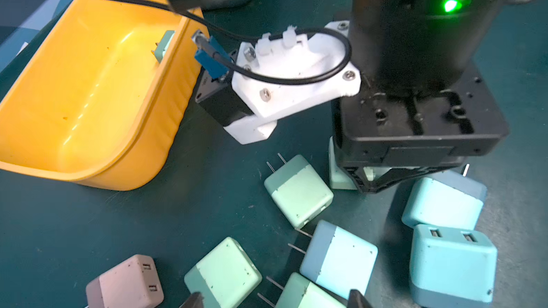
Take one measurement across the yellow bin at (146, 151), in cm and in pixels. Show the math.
Real size ≈ 15.2 cm
Opposite edges: (25, 67), (178, 125)
Size in pixels = sqrt((178 - 25)^2 + (125 - 67)^2) = 164 px
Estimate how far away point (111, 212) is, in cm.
22.9
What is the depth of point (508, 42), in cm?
23.1
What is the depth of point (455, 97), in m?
0.105
